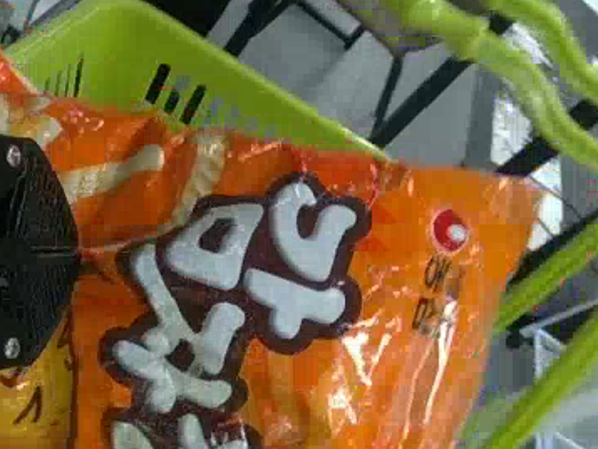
Out of the spot at pixel (x=404, y=37) and the spot at pixel (x=593, y=334), which is closer in? Return JSON. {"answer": "spot at pixel (x=593, y=334)"}
What's the distance to the spot at pixel (x=17, y=148) from the camera position? Give it in mm. Return JSON. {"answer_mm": 146}
the depth at the spot at pixel (x=317, y=98)? Give it in mm. Return JSON. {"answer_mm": 2095}
Estimate how far from the lens the spot at pixel (x=19, y=146) is. Give it in mm. Return JSON. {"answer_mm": 147}
Has the spot at pixel (x=402, y=7) got more than 400 mm of space between it and the camera? Return JSON. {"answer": false}
Judging from the image, how far is the spot at pixel (x=404, y=37) from the spot at pixel (x=317, y=98)? Give it in mm. Return JSON. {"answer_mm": 465}
